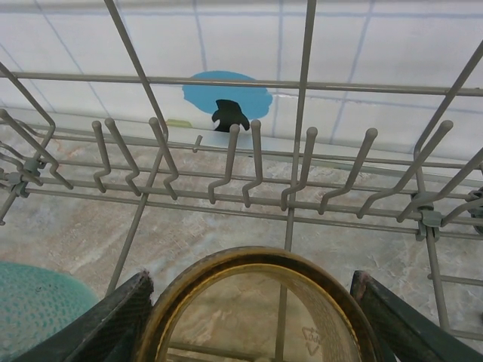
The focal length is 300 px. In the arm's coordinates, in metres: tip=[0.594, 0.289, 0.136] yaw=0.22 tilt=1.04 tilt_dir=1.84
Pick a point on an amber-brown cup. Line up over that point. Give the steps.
Amber-brown cup: pixel (256, 259)
Spot straight below the gripper: (250, 289)
Offset right in the image ≈ 0.003 m
Offset up in the image ≈ 0.005 m
Image right, in the arm's axes = (cos(yaw), sin(yaw)) = (cos(0.22), sin(0.22)) = (0.976, 0.218)
Image up, in the arm's axes = (-sin(yaw), cos(yaw)) = (-0.218, 0.976)
Move = offset right × image right + offset up × image up = 0.003 × (0.976, 0.218) + 0.005 × (-0.218, 0.976) = (0.002, 0.006) m
New position = tip + move = (0.594, 0.289) + (0.002, 0.006) = (0.596, 0.295) m
Length of the move = √(0.002² + 0.006²) = 0.006 m
Lined up before the move (within 0.02 m)? 0.006 < 0.02, so yes
